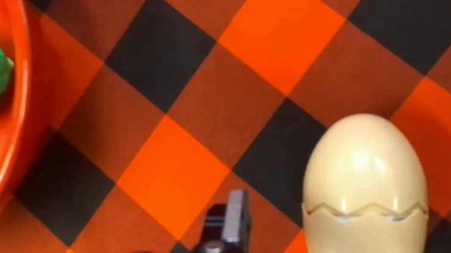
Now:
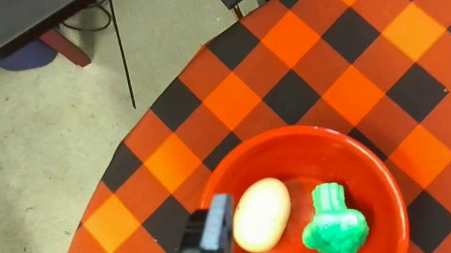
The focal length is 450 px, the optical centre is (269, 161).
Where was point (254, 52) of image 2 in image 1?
out of view
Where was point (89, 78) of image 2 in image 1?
out of view
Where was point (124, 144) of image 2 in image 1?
out of view
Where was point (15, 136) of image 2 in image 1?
out of view
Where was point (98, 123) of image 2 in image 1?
hidden
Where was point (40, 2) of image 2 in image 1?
out of view
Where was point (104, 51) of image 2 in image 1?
out of view
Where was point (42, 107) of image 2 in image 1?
out of view
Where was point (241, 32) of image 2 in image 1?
out of view
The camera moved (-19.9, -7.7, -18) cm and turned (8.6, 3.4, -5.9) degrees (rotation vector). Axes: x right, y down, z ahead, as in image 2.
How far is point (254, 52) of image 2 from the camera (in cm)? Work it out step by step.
In image 1: out of view, so can't triangulate
Depth by eye ≈ 43.9 cm
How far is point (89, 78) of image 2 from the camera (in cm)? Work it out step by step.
In image 1: out of view, so can't triangulate
Depth by eye ≈ 133.0 cm
